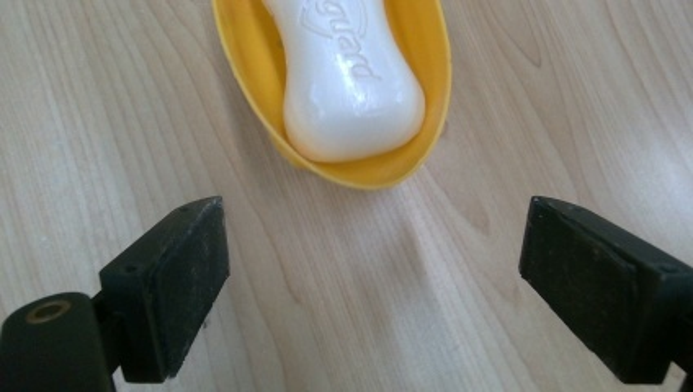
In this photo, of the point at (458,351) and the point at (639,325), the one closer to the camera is the point at (639,325).
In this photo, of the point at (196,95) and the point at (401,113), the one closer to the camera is the point at (401,113).
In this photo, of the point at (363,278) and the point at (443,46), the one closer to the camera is the point at (443,46).
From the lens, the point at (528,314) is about one hundred sixty-three millimetres away.
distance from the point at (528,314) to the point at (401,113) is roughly one hundred fifteen millimetres
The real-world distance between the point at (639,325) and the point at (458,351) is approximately one hundred eight millimetres.
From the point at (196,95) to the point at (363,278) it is one hundred sixteen millimetres.
